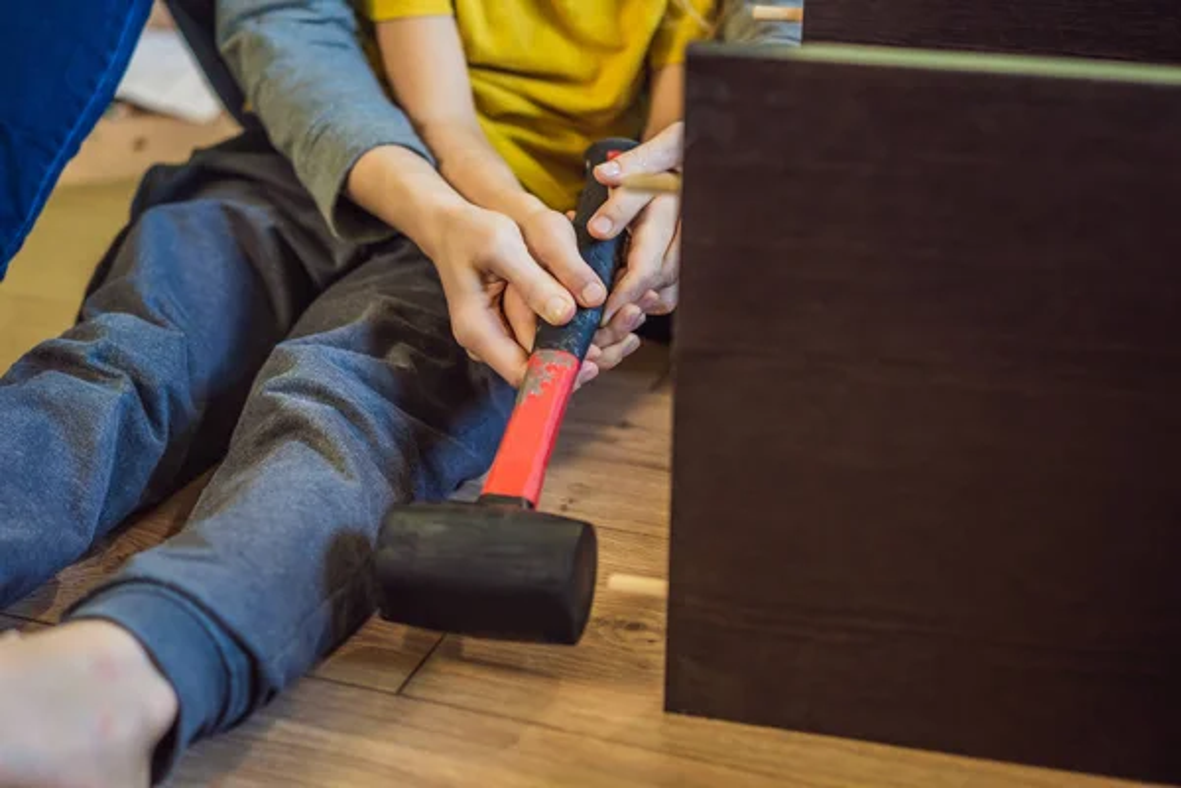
Input: Can you estimate how wide the rubber mallet actually is? (Unit: inches) Just the number.
Output: 4.1
Input: Looking at this photo, is the rubber mallet or the black rubber grip farther from where the picture was taken?
Output: black rubber grip
